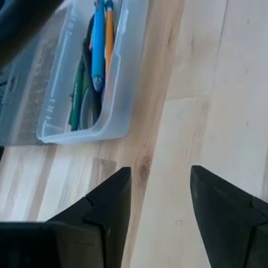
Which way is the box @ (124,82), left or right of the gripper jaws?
left

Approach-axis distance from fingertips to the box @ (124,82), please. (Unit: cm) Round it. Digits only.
14

